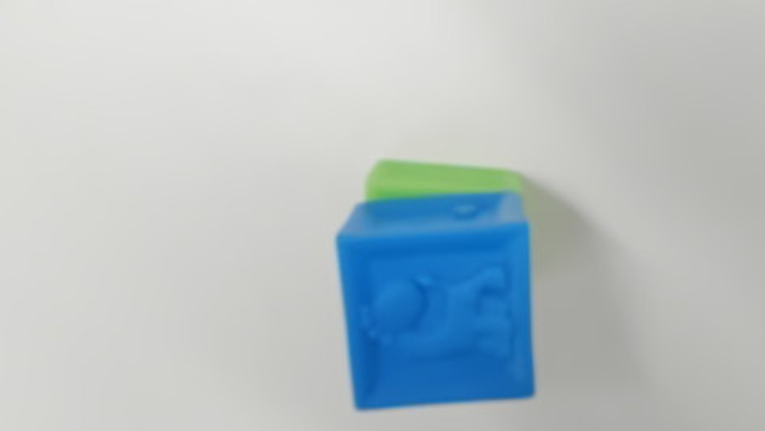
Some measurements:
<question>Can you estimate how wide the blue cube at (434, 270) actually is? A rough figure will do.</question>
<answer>5 centimetres.</answer>
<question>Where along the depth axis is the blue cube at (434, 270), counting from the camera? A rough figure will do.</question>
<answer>23 centimetres.</answer>
